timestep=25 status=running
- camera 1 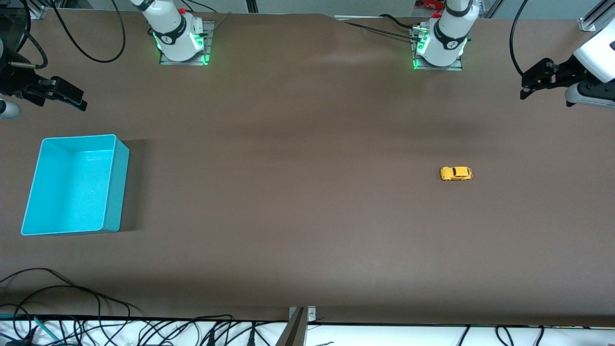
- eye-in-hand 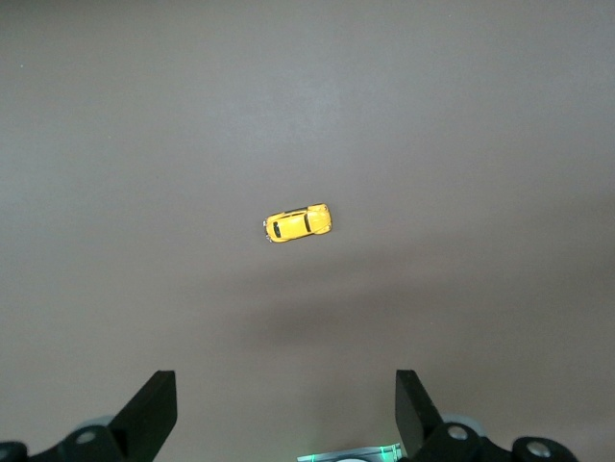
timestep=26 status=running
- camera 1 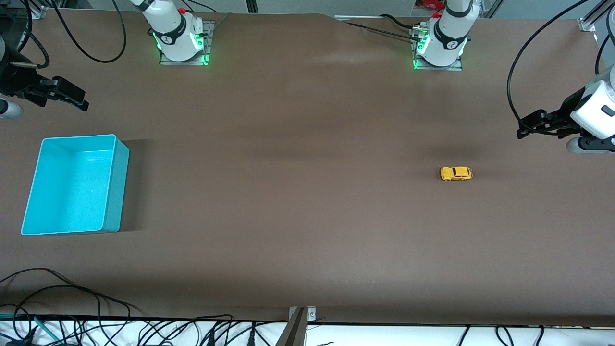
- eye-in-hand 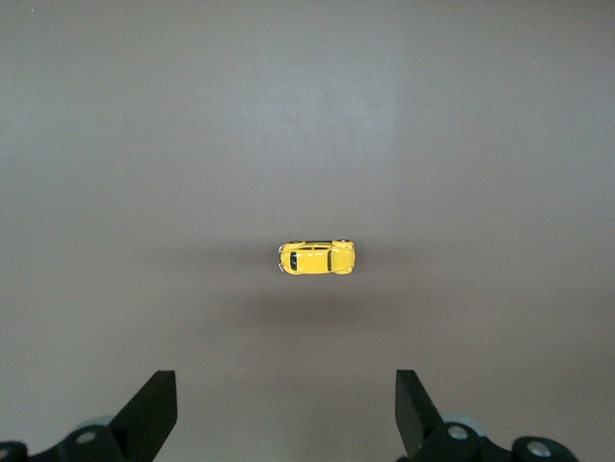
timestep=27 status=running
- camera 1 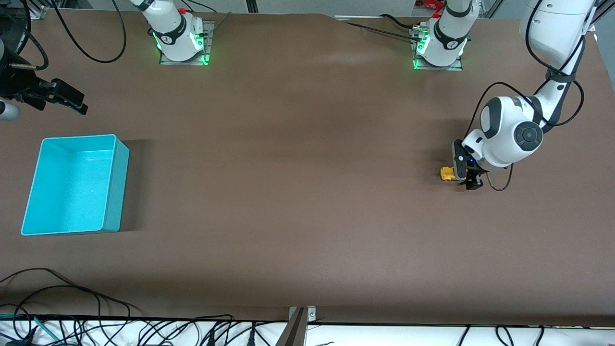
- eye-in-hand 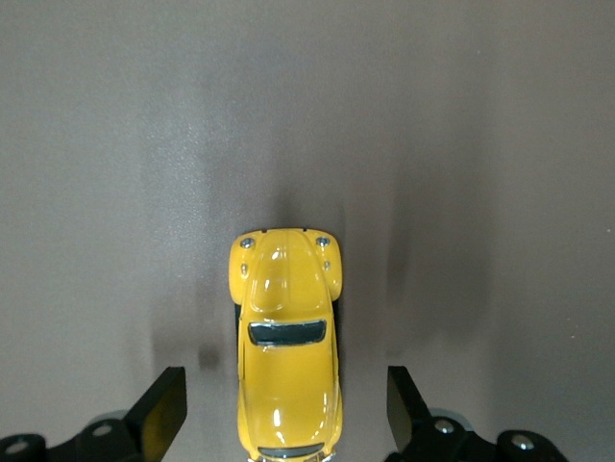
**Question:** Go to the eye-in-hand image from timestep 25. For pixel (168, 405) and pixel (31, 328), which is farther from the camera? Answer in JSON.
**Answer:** {"estimate": "pixel (31, 328)"}

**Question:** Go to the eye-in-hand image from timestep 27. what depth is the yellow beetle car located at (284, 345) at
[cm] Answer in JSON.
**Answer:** {"estimate_cm": 14}

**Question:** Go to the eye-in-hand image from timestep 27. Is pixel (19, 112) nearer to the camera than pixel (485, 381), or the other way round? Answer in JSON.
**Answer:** {"estimate": "pixel (19, 112)"}

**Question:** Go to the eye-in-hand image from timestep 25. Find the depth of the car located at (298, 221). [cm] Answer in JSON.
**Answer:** {"estimate_cm": 59}

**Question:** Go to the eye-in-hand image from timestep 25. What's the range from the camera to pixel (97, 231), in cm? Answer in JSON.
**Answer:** {"estimate_cm": 63}

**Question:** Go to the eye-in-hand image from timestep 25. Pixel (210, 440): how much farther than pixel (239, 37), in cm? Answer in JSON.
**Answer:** {"estimate_cm": 12}

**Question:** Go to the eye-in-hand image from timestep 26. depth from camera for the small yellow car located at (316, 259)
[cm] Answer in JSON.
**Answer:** {"estimate_cm": 51}

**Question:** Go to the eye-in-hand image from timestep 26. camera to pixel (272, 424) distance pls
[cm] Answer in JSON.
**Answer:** {"estimate_cm": 59}

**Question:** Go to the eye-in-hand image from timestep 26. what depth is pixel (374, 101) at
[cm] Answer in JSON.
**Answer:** {"estimate_cm": 51}

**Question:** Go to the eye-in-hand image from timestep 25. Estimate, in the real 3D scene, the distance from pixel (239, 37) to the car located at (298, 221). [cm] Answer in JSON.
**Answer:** {"estimate_cm": 30}

